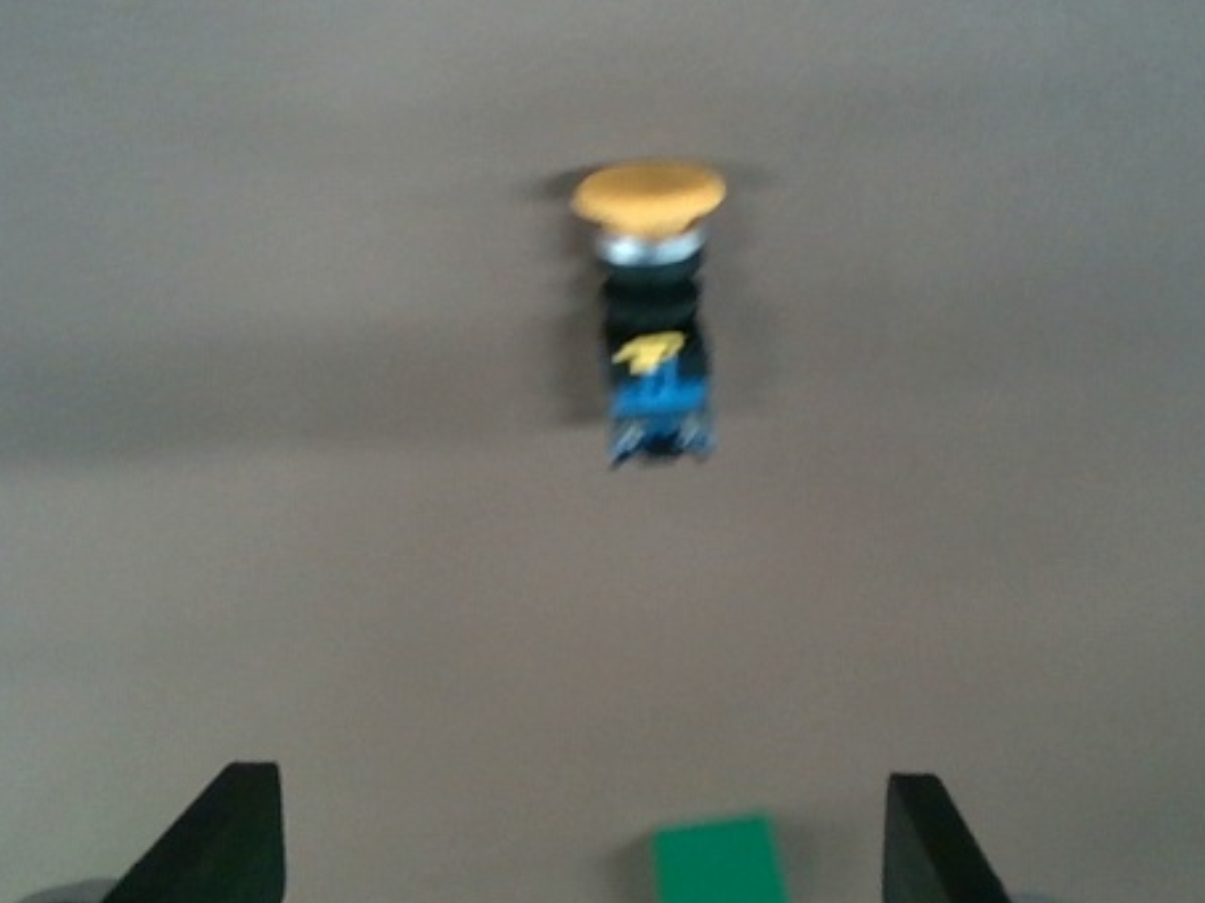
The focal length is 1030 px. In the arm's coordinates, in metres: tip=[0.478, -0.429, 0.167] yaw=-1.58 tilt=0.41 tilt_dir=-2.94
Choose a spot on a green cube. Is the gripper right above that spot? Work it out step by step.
Green cube: at (721, 872)
Spot straight below the gripper: (561, 377)
Error right in the picture ≈ 0.051 m
Error up in the picture ≈ -0.210 m
Picture right, in the arm's axes = (cos(yaw), sin(yaw)) = (cos(-1.58), sin(-1.58)) = (-0.009, -1.000)
Picture up, in the arm's axes = (-sin(yaw), cos(yaw)) = (1.000, -0.009)
Move = error right * picture right + error up * picture up = 0.051 * (-0.009, -1.000) + (-0.210) * (1.000, -0.009) = (-0.210, -0.049) m
New position = tip + move = (0.478, -0.429) + (-0.210, -0.049) = (0.268, -0.478) m
Distance to move = sqrt((-0.210)^2 + (-0.049)^2) = 0.216 m
Lined up (within 0.02 m)? 0.216 >= 0.02, so no
